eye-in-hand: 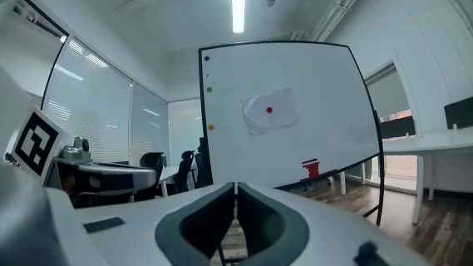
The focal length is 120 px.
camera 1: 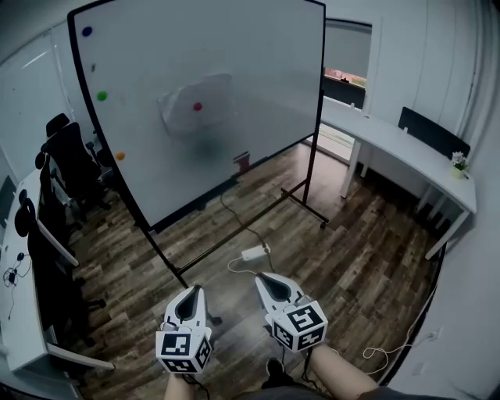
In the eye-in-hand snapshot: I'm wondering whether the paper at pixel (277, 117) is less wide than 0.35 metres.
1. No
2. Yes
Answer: 2
